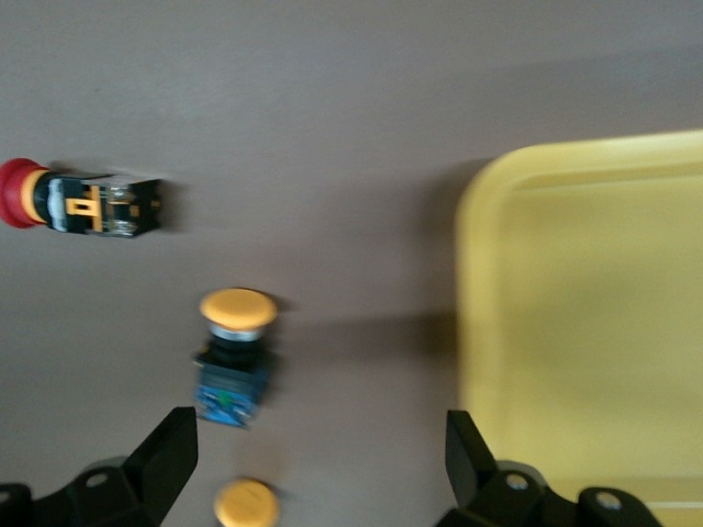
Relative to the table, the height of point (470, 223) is 1.2 inches.
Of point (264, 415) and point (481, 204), point (481, 204) is higher.
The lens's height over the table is 9.5 inches.
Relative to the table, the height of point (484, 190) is 1.2 inches.
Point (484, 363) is 1.1 inches above the table.
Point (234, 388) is 1.1 inches above the table.
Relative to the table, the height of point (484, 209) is 1.2 inches.
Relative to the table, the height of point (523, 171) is 1.1 inches.
